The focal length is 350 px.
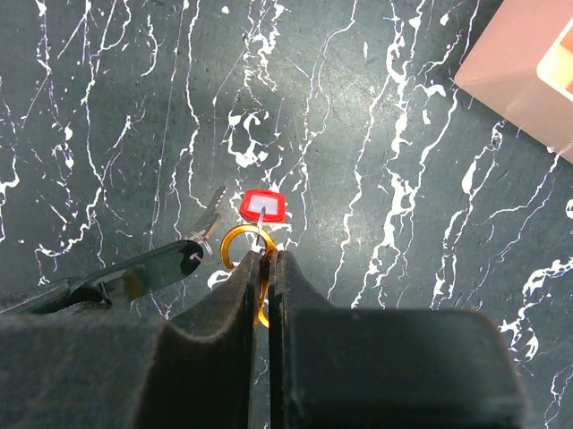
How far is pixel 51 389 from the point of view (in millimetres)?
34

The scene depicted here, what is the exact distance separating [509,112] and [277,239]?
0.653ft

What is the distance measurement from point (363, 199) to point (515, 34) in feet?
0.479

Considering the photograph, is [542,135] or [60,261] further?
[60,261]

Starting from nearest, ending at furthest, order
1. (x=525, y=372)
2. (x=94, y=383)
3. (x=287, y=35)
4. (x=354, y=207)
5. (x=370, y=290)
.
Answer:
(x=94, y=383) < (x=287, y=35) < (x=354, y=207) < (x=370, y=290) < (x=525, y=372)

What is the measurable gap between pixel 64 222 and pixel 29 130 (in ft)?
0.240

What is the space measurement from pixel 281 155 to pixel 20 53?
19.6 cm

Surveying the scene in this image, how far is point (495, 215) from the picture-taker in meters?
0.299

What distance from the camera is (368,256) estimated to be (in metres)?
0.305

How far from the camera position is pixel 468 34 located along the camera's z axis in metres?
0.253

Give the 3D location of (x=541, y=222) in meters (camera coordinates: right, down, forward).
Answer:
(0.221, 0.004, 0.303)

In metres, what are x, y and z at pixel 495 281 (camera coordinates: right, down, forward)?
(0.191, 0.058, 0.319)

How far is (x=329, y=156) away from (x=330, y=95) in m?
0.046

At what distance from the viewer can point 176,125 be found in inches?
10.37

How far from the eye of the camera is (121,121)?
0.260 meters

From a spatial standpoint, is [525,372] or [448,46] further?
[525,372]

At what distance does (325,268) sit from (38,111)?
25.3cm

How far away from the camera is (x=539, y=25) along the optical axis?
0.195m

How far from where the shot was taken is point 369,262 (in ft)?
1.007

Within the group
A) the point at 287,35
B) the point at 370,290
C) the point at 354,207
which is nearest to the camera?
the point at 287,35

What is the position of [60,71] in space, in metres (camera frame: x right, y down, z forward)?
(-0.161, -0.105, 0.248)

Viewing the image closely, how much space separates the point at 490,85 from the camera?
22.8 cm
